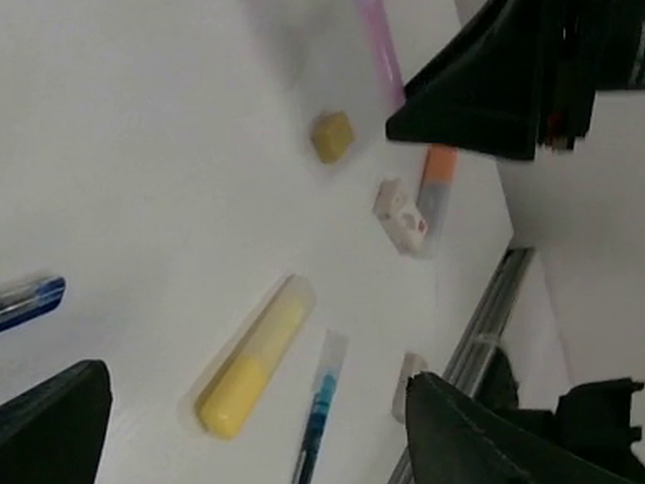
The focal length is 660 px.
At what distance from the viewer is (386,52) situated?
1.176 ft

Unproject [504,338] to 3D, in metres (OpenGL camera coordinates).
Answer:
(0.193, -0.104, -0.703)

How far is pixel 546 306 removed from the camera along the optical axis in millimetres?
846

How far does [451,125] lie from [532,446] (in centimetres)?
27.6

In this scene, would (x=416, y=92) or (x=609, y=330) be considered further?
(x=609, y=330)

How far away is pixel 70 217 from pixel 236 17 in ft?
0.574

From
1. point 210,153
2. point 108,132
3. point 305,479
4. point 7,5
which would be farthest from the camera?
point 305,479

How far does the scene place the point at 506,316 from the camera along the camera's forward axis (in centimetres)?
71.8

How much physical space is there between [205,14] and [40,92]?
0.414 ft

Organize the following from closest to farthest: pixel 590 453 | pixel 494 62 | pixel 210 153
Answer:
1. pixel 494 62
2. pixel 210 153
3. pixel 590 453

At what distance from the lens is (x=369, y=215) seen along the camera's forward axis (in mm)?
498

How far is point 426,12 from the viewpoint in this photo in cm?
63.4

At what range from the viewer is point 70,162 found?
27.9 cm

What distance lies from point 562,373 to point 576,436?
36.2 centimetres

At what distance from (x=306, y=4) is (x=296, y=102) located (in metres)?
0.074

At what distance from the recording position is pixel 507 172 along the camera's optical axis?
81.1cm

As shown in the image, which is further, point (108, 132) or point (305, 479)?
point (305, 479)

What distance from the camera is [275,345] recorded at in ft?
1.180

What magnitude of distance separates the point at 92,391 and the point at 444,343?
19.14 inches

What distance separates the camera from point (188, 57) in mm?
352

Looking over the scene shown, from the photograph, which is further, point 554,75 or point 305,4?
point 305,4

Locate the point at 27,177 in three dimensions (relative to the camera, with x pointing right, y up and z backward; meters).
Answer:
(-0.120, 0.026, -0.261)

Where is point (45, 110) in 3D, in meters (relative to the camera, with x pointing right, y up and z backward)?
(-0.116, 0.055, -0.273)
